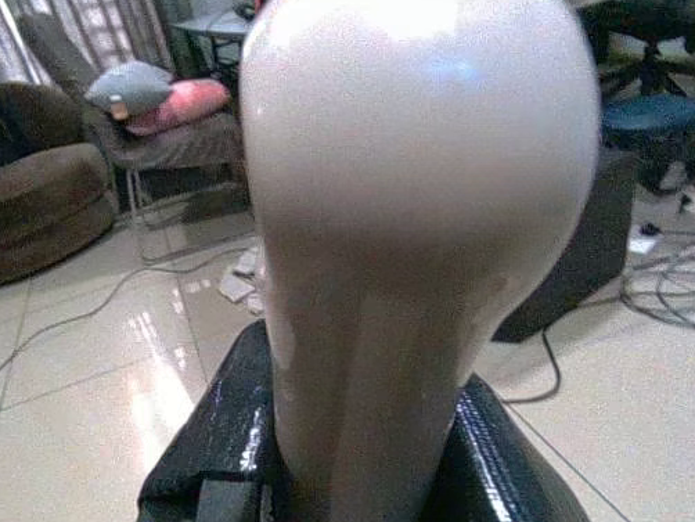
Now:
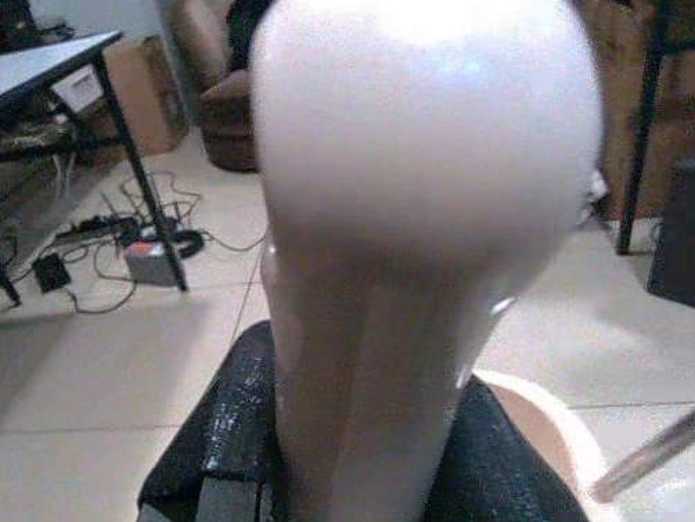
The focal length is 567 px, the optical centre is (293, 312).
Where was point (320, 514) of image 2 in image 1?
on the gripper
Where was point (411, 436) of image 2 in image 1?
on the gripper
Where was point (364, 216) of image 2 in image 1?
moved
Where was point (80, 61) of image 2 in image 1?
out of view
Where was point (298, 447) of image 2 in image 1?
on the gripper
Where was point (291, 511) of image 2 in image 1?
on the gripper
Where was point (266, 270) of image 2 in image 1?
moved
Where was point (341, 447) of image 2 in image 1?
on the gripper
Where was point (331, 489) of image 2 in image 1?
on the gripper
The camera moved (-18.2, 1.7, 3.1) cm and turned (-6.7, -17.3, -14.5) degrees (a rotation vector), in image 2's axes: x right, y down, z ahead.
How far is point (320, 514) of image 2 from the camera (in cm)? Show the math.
Match in image 1: it moves with the camera, so can't triangulate
Depth ≈ 6.7 cm
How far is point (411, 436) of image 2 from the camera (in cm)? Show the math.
Match in image 1: it moves with the camera, so can't triangulate
Depth ≈ 5.8 cm
